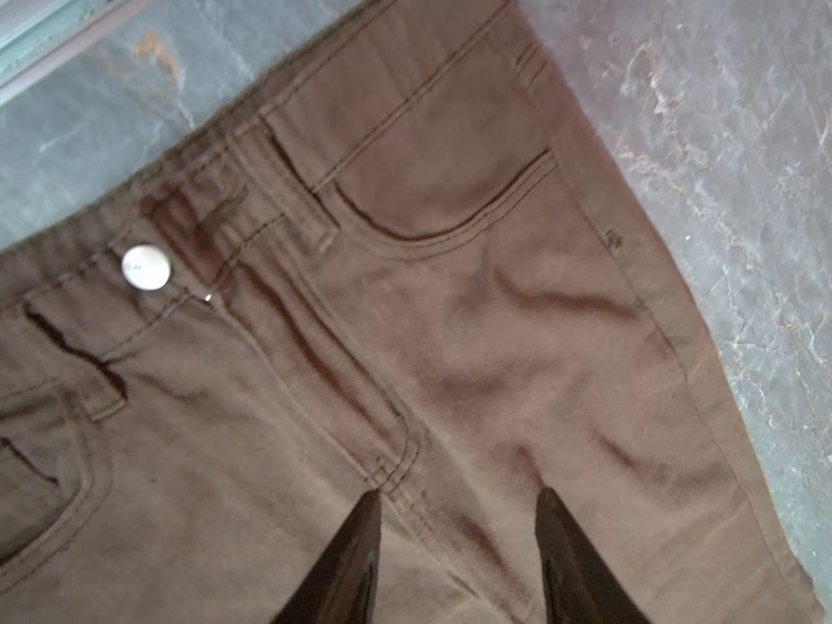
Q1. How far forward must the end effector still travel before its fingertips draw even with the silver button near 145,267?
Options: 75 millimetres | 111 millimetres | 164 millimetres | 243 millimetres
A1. 75 millimetres

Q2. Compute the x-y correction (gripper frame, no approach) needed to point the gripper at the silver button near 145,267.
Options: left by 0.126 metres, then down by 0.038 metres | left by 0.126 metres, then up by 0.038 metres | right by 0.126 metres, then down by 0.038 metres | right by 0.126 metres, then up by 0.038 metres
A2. left by 0.126 metres, then up by 0.038 metres

